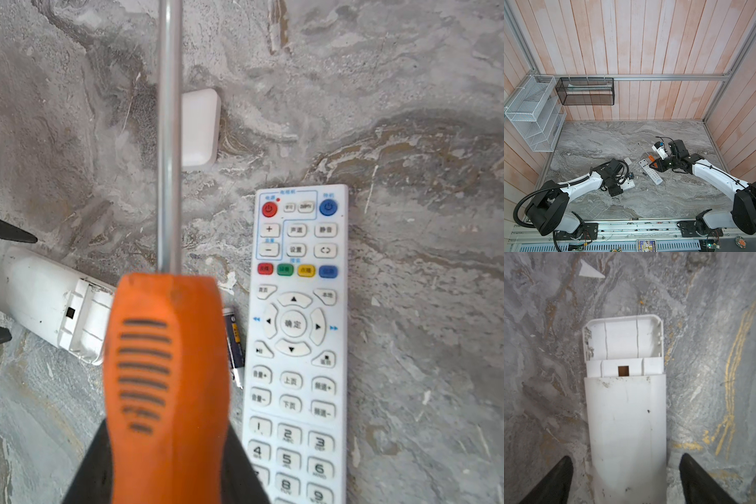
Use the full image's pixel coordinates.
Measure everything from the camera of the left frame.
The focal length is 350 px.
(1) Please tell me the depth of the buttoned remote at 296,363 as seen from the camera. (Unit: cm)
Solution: about 18.8 cm
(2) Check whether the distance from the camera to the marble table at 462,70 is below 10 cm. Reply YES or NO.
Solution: NO
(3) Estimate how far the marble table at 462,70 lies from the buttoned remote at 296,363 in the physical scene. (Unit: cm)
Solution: about 16.7 cm
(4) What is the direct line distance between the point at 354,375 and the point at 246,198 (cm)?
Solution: about 11.1 cm
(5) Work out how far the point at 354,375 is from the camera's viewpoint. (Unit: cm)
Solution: about 20.0 cm
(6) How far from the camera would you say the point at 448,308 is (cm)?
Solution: about 19.6 cm
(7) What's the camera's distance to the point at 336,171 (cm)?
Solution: about 21.9 cm
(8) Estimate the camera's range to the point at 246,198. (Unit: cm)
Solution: about 22.9 cm
